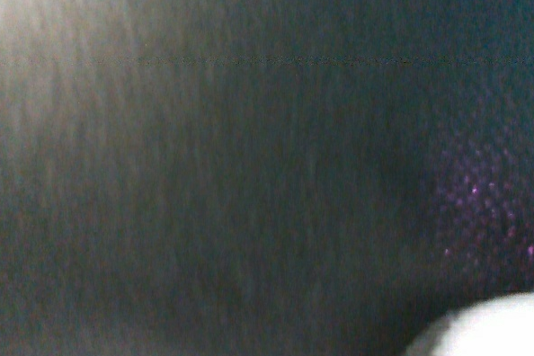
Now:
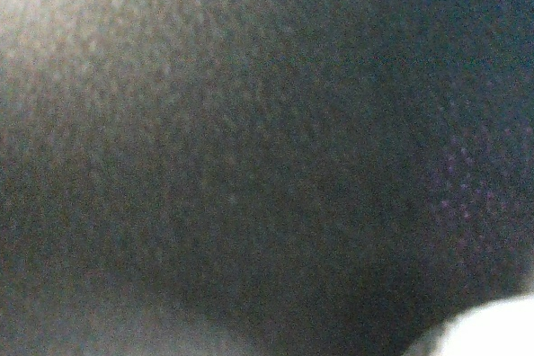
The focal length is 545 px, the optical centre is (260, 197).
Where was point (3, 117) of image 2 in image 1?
out of view
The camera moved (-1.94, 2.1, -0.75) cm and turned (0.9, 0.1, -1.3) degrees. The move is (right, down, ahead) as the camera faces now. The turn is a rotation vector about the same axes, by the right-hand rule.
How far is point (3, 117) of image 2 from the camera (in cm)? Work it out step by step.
Match in image 1: out of view, so can't triangulate
Depth ≈ 7.8 cm
